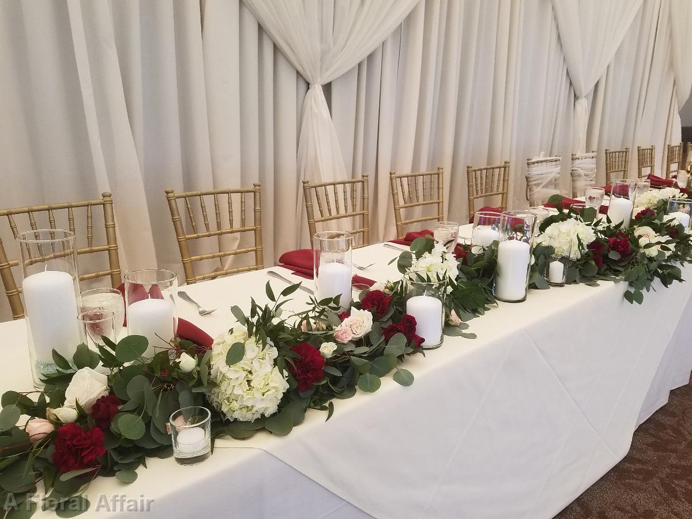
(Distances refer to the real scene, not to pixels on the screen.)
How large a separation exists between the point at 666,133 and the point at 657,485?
529 cm

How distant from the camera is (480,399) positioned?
1.02m

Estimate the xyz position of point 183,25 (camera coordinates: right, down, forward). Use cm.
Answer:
(-71, -102, 224)

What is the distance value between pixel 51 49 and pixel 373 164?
1756 mm

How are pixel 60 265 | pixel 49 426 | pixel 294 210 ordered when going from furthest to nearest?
pixel 294 210
pixel 60 265
pixel 49 426

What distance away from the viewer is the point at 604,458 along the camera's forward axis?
1.48 m

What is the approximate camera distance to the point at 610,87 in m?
4.72

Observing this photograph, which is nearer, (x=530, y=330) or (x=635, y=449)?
(x=530, y=330)

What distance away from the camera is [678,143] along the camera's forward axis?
5680mm

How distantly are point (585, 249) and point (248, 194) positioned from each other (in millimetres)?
1832

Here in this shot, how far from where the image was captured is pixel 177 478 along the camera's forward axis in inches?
25.4

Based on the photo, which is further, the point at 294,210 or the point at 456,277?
the point at 294,210

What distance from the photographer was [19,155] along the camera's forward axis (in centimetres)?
199

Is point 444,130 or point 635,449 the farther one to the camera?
point 444,130

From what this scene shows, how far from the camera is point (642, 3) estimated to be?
4578 mm

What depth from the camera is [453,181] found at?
11.9 feet

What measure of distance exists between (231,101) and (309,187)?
2.12 feet

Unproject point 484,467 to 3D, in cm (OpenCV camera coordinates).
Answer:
(29, 43, 106)

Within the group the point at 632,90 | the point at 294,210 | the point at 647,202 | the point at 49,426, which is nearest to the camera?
the point at 49,426

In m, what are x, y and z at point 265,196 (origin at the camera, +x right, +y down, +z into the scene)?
(-0.42, -0.33, 2.68)

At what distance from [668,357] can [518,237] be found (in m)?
1.00

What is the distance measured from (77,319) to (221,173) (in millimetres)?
1749

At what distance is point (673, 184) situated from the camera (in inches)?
102
